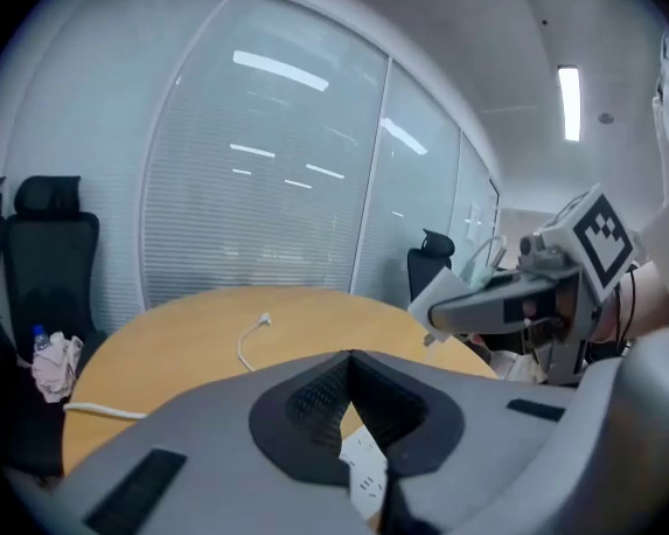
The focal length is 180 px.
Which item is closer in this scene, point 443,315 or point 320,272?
point 443,315

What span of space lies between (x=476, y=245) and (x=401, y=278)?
1732 mm

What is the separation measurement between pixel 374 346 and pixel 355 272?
2.032 feet

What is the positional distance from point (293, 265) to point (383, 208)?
644 millimetres

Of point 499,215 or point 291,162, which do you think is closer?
point 291,162

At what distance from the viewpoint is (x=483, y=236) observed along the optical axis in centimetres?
215.0

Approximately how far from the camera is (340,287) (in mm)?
1030

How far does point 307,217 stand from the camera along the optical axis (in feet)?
2.760

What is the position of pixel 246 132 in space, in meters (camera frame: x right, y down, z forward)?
(-0.384, -0.571, 0.607)

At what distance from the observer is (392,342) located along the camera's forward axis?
474mm

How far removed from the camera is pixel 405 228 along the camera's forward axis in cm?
117.6

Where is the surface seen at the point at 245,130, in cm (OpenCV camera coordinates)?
(-38.9, -58.0, 60.1)

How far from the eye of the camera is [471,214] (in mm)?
1718

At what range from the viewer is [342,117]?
771 mm

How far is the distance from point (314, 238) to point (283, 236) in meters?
0.161

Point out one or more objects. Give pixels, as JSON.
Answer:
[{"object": "strip", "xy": [363, 471]}]

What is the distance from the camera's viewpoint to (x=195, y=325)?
15.82 inches

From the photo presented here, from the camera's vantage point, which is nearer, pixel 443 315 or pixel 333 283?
pixel 443 315
